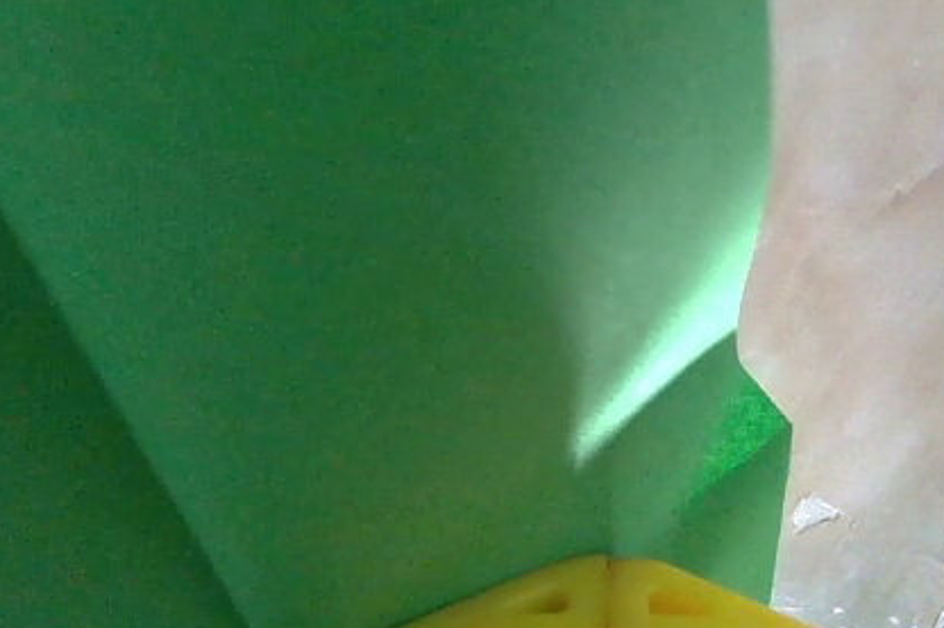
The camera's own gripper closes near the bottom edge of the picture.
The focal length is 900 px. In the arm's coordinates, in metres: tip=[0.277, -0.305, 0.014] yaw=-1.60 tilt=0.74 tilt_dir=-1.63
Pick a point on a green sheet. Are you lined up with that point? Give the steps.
Green sheet: at (336, 53)
Spot straight below the gripper: (600, 599)
Error right in the image ≈ -0.021 m
Error up in the image ≈ 0.061 m
Image right, in the arm's axes = (cos(yaw), sin(yaw)) = (cos(-1.60), sin(-1.60)) = (-0.029, -1.000)
Image up, in the arm's axes = (-sin(yaw), cos(yaw)) = (1.000, -0.029)
Move = error right · image right + error up · image up = -0.021 · (-0.029, -1.000) + 0.061 · (1.000, -0.029) = (0.062, 0.019) m
Goal = tip + move = (0.277, -0.305) + (0.062, 0.019) = (0.339, -0.286) m
Distance to move = √(0.062² + 0.019²) = 0.065 m
Lined up (within 0.02 m)? 0.065 ≥ 0.02, so no
